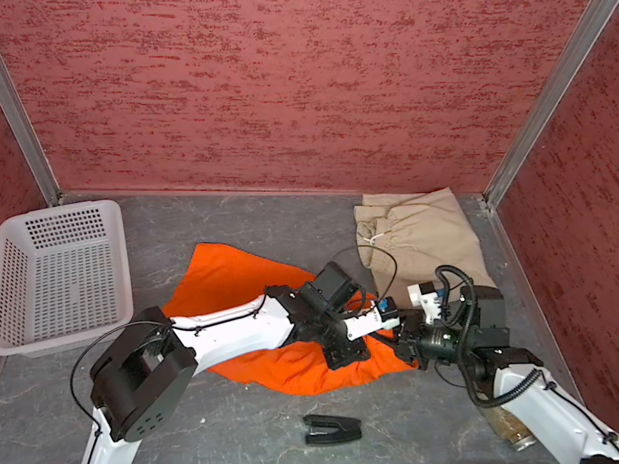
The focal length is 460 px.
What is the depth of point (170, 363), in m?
0.49
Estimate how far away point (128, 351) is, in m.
0.52
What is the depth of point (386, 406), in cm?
88.3
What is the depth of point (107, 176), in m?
1.24
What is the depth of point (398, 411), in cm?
87.7
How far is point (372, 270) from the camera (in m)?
1.06
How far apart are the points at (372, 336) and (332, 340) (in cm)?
10.6
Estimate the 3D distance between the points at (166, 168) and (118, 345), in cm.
75.1
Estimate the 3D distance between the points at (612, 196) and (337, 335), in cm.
60.2
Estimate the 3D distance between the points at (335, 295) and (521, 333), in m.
0.55
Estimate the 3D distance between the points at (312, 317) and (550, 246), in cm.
71.8
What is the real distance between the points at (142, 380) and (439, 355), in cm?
48.3
